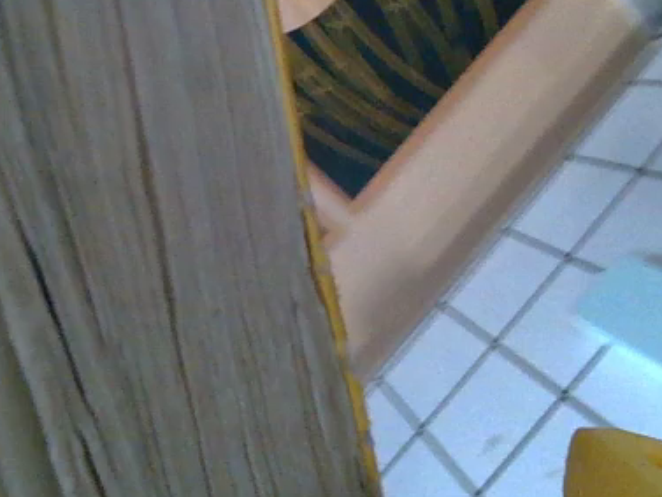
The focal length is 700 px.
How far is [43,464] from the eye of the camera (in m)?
0.067

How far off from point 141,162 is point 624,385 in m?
0.504

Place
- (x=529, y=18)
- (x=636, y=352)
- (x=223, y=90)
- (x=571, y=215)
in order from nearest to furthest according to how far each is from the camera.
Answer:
1. (x=223, y=90)
2. (x=636, y=352)
3. (x=571, y=215)
4. (x=529, y=18)

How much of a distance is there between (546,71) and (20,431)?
806mm

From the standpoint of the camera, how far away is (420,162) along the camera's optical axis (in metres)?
0.775

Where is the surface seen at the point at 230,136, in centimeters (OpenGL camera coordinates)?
(-1.0, 1.1, -6.7)

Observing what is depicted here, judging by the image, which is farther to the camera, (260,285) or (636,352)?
(636,352)

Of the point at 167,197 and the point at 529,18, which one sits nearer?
the point at 167,197

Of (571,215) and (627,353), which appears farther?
(571,215)

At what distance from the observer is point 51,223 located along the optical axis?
0.064 m

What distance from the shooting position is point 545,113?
803 millimetres

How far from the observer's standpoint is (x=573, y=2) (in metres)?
0.781

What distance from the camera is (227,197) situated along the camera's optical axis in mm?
69

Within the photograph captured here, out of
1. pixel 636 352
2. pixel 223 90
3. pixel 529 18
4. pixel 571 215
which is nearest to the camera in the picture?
pixel 223 90

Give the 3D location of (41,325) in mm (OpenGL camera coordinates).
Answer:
(-28, -7, -64)

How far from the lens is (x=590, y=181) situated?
0.672 m

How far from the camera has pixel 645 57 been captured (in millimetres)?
740

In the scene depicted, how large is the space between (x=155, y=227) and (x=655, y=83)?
72.7cm

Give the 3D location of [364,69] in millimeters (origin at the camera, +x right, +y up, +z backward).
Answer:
(34, 190, -730)

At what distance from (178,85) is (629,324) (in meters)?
0.510

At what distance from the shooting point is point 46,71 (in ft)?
0.198

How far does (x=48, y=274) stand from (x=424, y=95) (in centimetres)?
72.5
